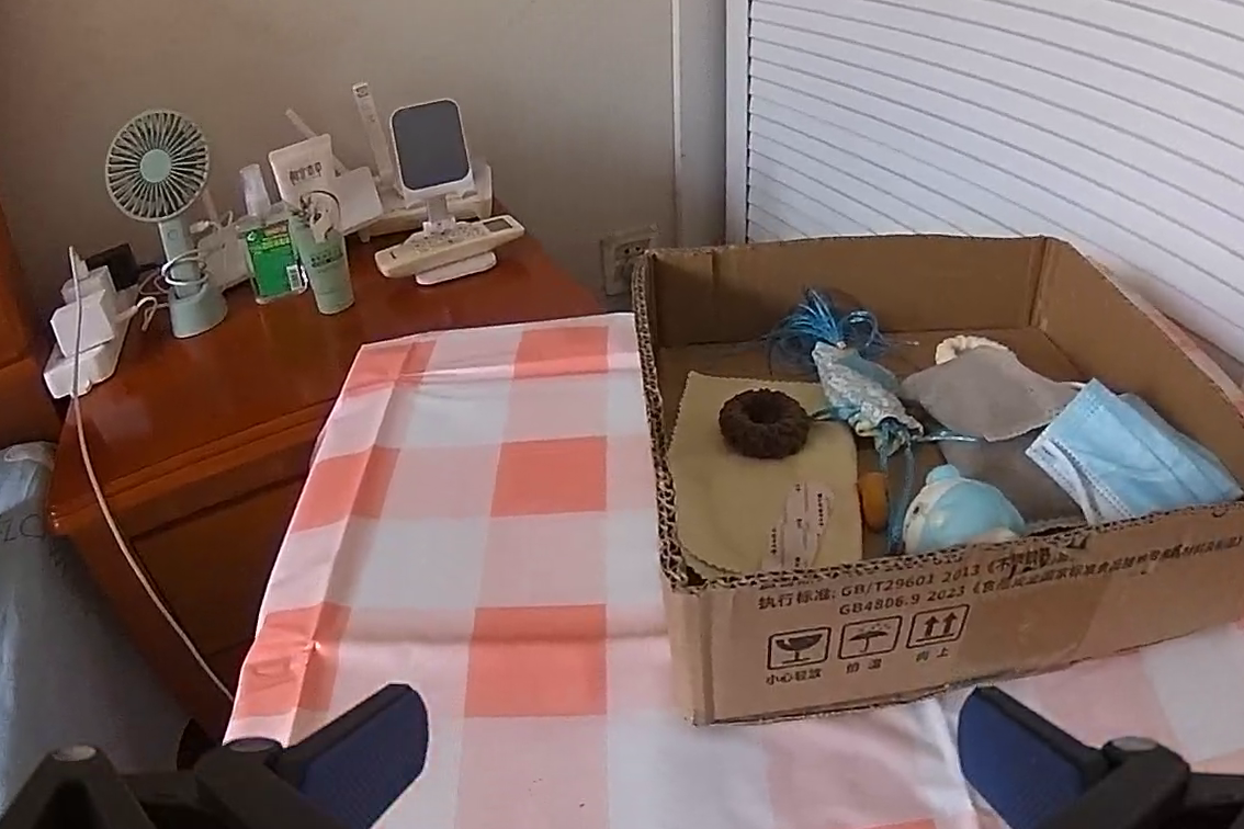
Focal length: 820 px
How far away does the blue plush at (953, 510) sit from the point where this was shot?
29.1 centimeters

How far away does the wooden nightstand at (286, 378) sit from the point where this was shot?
58.4 centimeters

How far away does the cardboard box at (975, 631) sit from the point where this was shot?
27.2 centimeters

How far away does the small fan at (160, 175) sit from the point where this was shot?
57.4 centimeters

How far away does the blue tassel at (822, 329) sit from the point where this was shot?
44.5 centimeters

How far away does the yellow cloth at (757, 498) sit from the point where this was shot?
35.2 centimeters

